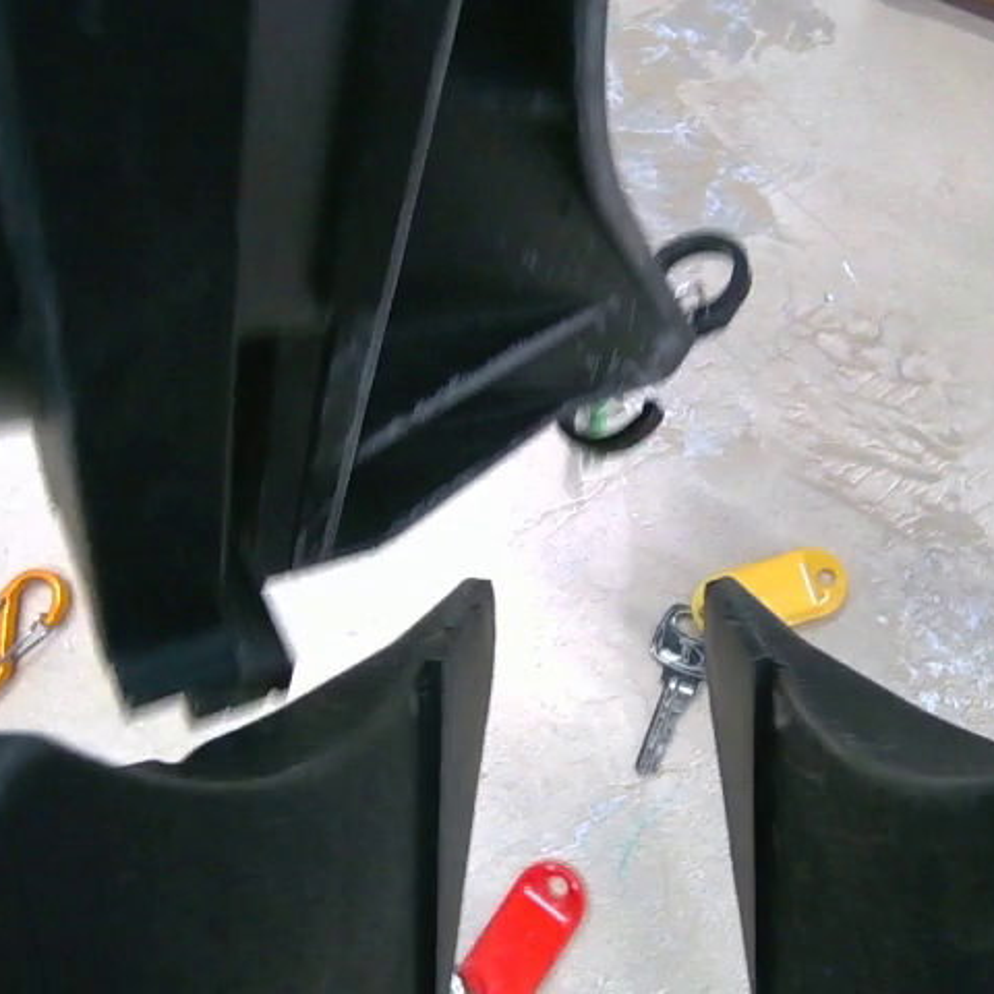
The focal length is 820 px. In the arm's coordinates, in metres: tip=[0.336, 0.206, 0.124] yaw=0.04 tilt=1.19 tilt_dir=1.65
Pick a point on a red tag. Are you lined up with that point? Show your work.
Red tag: pixel (518, 932)
Where the gripper would land if it went straight down: (639, 660)
Offset right in the picture ≈ -0.037 m
Offset up in the picture ≈ -0.079 m
Picture right, in the arm's axes = (cos(yaw), sin(yaw)) = (cos(0.04), sin(0.04)) = (0.999, 0.040)
Picture up, in the arm's axes = (-sin(yaw), cos(yaw)) = (-0.040, 0.999)
Move = offset right × picture right + offset up × picture up = -0.037 × (0.999, 0.040) + (-0.079) × (-0.040, 0.999) = (-0.034, -0.080) m
Goal = tip + move = (0.336, 0.206) + (-0.034, -0.080) = (0.302, 0.126) m
Distance to move = √((-0.034)² + (-0.080)²) = 0.087 m
Lined up (within 0.02 m)? 0.087 ≥ 0.02, so no
